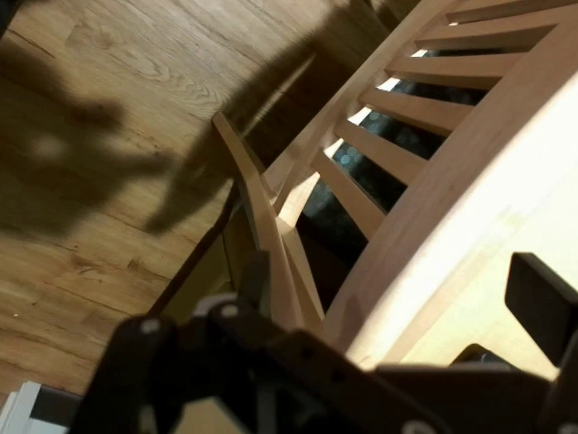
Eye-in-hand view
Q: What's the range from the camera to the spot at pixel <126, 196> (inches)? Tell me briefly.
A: The camera is separated from the spot at pixel <126, 196> by 42.6 in.
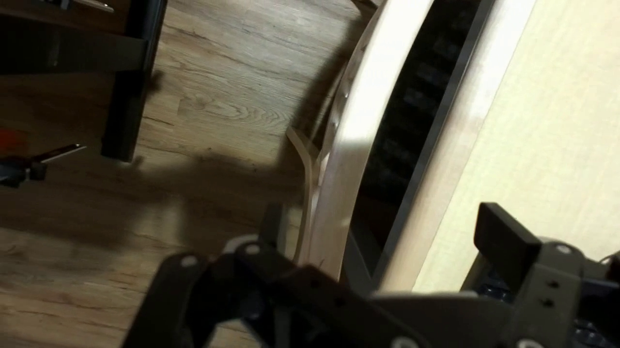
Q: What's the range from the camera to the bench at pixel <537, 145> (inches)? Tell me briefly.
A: The camera is separated from the bench at pixel <537, 145> by 13.7 in.
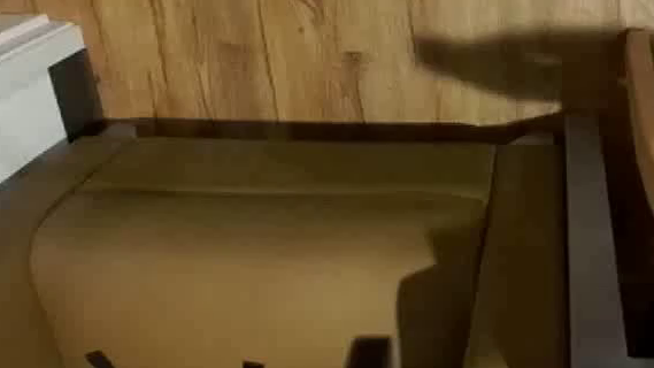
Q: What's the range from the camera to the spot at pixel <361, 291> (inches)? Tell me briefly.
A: The camera is separated from the spot at pixel <361, 291> by 38.9 in.
